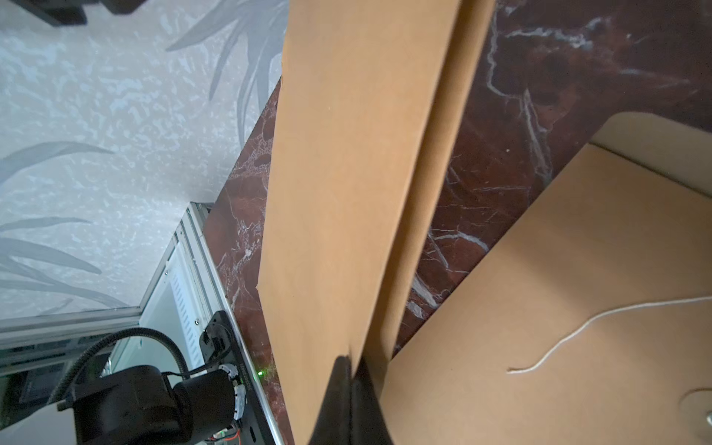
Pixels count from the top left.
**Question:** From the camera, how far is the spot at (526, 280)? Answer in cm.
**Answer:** Around 16.6 centimetres

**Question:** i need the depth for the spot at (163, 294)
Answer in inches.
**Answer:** Around 19.1 inches

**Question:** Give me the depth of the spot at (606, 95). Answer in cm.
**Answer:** Around 15.5 centimetres

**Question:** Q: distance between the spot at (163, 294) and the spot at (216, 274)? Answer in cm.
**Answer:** Around 18.5 centimetres

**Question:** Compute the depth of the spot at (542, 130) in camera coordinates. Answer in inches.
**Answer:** Around 6.8 inches

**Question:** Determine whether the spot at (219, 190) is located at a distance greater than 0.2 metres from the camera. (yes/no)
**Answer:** Yes

